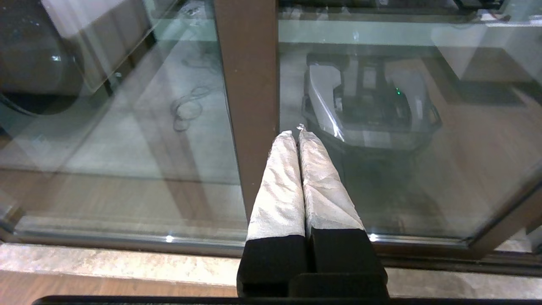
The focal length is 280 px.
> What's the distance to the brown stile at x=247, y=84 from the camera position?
The depth is 24.2 cm.
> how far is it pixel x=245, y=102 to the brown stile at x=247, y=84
~2.2 cm
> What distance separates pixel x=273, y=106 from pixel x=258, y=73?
I'd say 3.9 cm.
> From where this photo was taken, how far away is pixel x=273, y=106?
I'd say 25.9 cm.
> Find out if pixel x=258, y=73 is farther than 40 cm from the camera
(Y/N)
N
